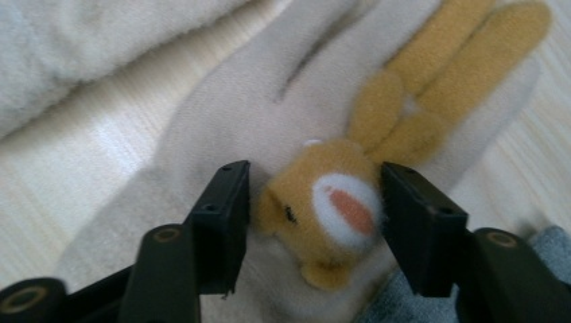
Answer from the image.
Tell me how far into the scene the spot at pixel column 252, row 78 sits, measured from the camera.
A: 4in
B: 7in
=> A
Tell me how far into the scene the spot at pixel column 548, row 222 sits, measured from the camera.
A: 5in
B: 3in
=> A
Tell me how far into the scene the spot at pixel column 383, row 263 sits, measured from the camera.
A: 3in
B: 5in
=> B
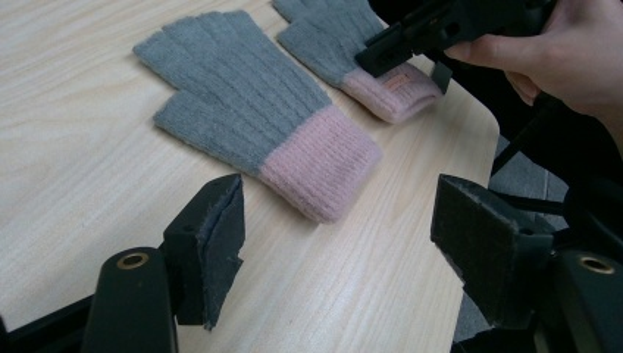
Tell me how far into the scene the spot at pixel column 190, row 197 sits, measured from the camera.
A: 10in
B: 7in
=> B
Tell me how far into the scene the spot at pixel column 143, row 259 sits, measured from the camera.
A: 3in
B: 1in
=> A
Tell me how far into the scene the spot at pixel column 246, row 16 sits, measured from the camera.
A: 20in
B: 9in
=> B
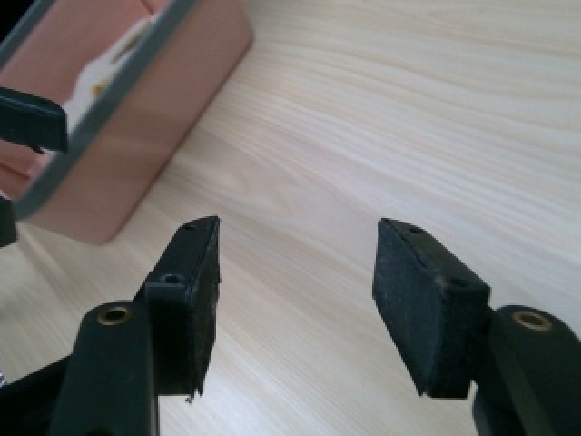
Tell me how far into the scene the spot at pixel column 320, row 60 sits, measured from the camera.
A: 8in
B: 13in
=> B
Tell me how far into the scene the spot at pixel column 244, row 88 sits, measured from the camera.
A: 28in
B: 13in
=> B
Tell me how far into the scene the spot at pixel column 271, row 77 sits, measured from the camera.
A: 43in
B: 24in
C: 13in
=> C
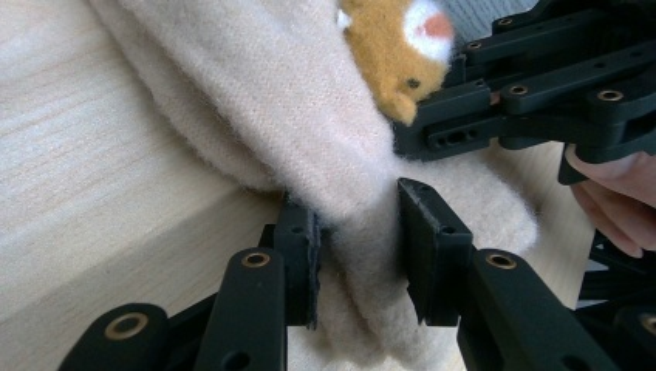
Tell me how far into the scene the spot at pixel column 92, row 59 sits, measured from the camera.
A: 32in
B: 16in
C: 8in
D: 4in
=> D
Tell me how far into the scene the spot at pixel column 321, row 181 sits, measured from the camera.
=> 3in
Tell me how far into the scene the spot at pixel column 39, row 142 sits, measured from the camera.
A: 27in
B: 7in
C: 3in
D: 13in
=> C
